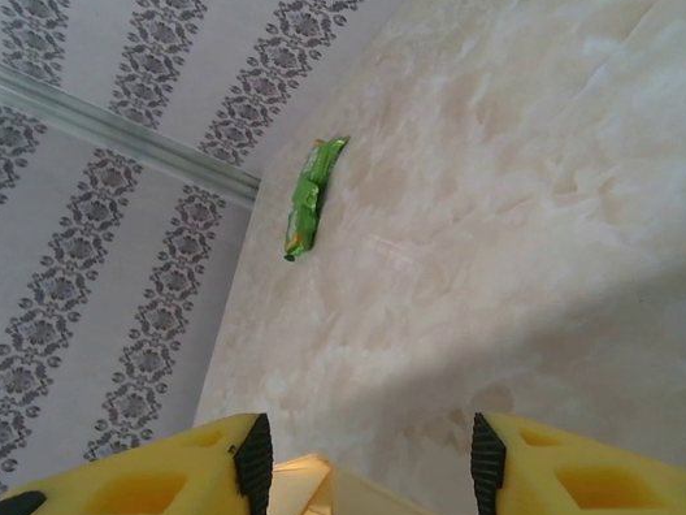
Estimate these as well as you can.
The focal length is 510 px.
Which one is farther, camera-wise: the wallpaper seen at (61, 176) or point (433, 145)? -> wallpaper seen at (61, 176)
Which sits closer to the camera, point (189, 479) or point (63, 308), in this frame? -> point (189, 479)
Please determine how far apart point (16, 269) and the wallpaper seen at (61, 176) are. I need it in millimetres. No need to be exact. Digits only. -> 144
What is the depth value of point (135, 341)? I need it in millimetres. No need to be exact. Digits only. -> 701
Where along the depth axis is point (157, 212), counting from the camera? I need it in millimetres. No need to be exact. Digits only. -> 774
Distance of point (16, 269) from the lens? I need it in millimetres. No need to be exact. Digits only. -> 662
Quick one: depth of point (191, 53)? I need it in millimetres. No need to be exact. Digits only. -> 628
